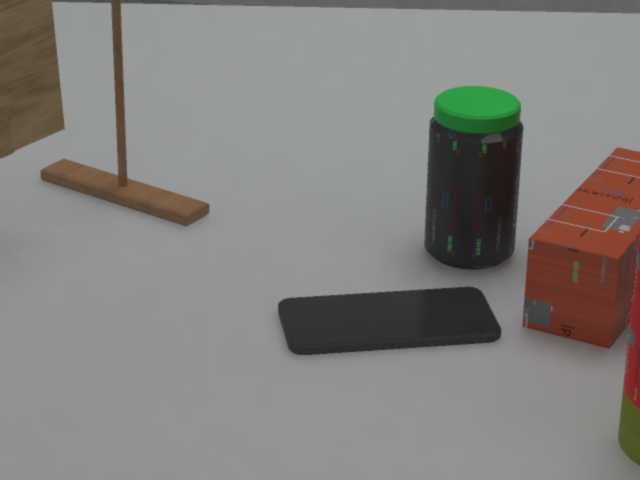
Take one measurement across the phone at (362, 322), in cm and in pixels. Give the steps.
Actual span ≈ 15.7 cm
Edges: (282, 327), (493, 314)
Span in pixels = √((493 - 282)² + (327 - 314)²) = 211 px
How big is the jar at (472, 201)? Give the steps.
Actual span ≈ 14.3 cm
Edges: (469, 269), (478, 86)
Span in pixels = √((478 - 469)² + (269 - 86)²) = 183 px
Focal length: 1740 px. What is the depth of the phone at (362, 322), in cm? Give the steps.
Distance = focal length × actual span / span in pixels = 1740 × 15.7 / 211 = 129.5 cm
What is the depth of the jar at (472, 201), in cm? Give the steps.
Distance = focal length × actual span / span in pixels = 1740 × 14.3 / 183 = 136.0 cm
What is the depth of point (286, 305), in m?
1.294
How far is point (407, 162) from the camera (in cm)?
155.5
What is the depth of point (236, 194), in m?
1.489
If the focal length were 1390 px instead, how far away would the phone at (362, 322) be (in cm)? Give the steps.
Distance = focal length × actual span / span in pixels = 1390 × 15.7 / 211 = 103.4 cm
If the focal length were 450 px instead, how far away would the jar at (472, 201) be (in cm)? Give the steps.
Distance = focal length × actual span / span in pixels = 450 × 14.3 / 183 = 35.2 cm
